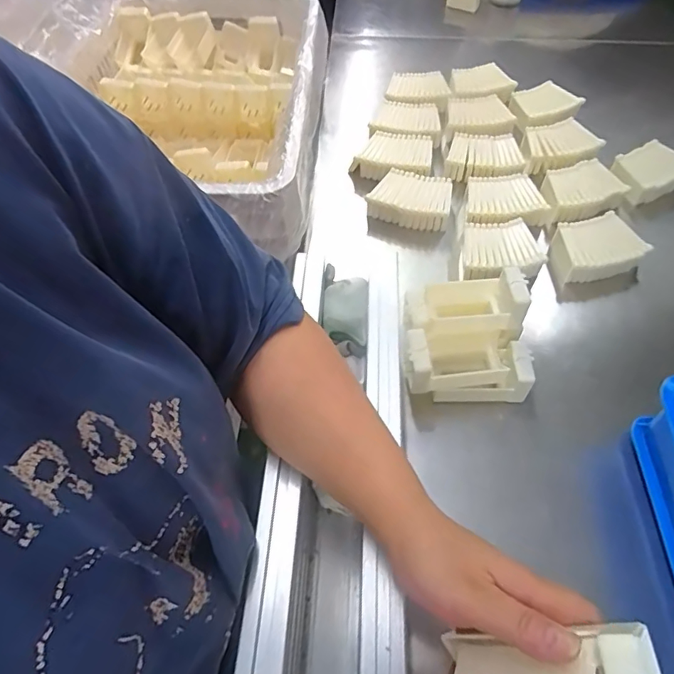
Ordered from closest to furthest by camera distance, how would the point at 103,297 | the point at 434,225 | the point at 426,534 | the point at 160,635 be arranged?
the point at 103,297 → the point at 160,635 → the point at 426,534 → the point at 434,225

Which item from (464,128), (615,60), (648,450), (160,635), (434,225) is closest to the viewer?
(160,635)

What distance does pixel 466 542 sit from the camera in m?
0.275

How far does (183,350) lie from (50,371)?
0.253 ft

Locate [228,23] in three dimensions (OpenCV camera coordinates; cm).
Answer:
(-19.4, -56.6, 84.3)

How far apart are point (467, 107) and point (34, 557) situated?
2.802 ft

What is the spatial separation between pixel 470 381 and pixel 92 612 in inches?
15.05

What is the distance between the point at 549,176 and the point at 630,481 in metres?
0.433

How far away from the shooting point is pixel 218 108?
0.762 metres

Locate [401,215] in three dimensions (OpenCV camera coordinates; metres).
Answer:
(0.093, -0.175, 0.674)

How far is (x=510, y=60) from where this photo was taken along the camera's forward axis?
1.150 metres

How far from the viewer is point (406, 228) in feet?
2.263

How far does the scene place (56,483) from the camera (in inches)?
7.71

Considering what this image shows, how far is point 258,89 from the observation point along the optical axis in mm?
739

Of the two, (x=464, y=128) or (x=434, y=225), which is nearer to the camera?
(x=434, y=225)

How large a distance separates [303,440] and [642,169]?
0.687 meters

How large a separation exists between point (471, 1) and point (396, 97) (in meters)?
0.509

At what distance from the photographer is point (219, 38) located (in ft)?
2.808

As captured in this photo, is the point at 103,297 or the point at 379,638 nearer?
the point at 103,297

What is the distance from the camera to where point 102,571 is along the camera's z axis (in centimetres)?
22.4

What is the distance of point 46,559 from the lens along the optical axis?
20.8 centimetres

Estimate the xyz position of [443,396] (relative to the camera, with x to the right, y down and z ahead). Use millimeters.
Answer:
(117, 62, 526)

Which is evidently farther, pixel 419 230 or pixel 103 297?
pixel 419 230
